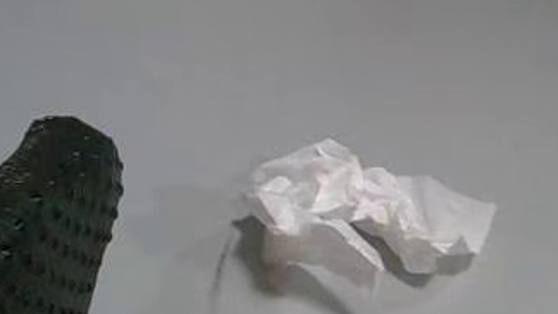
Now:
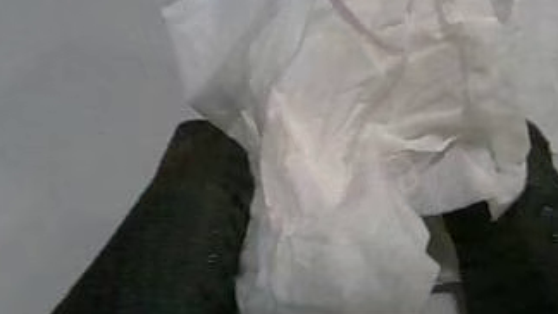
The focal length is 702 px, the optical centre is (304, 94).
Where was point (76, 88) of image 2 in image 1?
[202, 132]
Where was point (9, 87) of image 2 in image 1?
[166, 123]
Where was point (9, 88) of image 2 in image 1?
[166, 124]
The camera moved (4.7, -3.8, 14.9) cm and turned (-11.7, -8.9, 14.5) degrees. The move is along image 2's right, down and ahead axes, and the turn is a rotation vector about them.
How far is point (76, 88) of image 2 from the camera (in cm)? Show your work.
In image 1: (202, 132)
Lens distortion: small
Without the rotation = (202, 132) rotated by (11.7, 8.9, -14.5) degrees = (305, 0)
Disparity in x = 305 - 76 = 229 px
Pixels from centre = 305 - 304 = 1 px
Depth = (focal length * move right - pixels from centre * move ahead) / disparity = (702 * 4.7 - 1 * 14.9) / 229 = (3299.4 - 14.9) / 229 = 3284.5 / 229 = 14.3 cm
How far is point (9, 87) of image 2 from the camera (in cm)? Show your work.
In image 1: (166, 123)
Lens distortion: small
Without the rotation = (166, 123) rotated by (11.7, 8.9, -14.5) degrees = (269, 0)
Disparity in x = 269 - 9 = 260 px
Pixels from centre = 269 - 304 = -35 px
Depth = (focal length * move right - pixels from centre * move ahead) / disparity = (702 * 4.7 - (-35) * 14.9) / 260 = (3299.4 - (-521.5)) / 260 = 3820.9 / 260 = 14.7 cm
